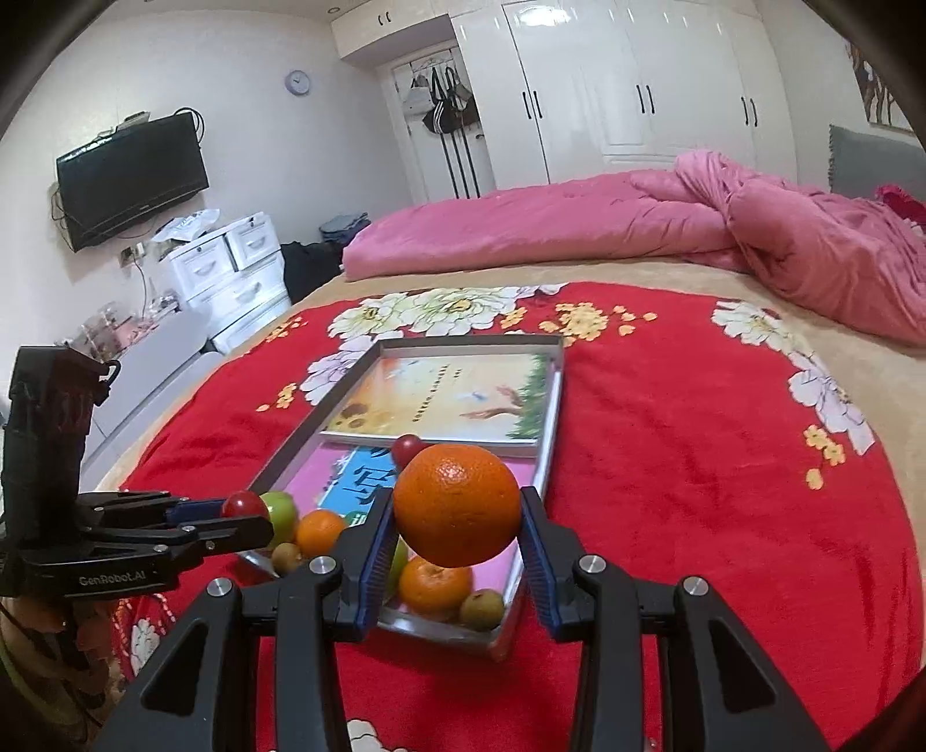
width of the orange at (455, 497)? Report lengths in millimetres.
38 mm
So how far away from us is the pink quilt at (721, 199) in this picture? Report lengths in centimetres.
46.2 cm
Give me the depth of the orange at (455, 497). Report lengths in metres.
0.100 m
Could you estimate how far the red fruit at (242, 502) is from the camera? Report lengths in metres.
0.172 m
